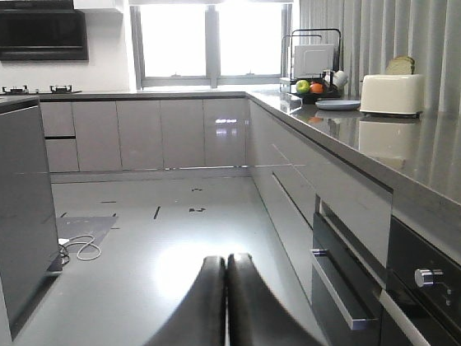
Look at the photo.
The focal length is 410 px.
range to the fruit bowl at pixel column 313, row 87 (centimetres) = 224.1
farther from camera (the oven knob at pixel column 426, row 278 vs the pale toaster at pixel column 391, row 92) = pale toaster
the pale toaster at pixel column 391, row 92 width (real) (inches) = 5.6
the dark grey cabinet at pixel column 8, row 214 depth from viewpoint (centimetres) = 159.0
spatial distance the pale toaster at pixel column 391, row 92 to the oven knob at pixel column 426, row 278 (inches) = 39.3
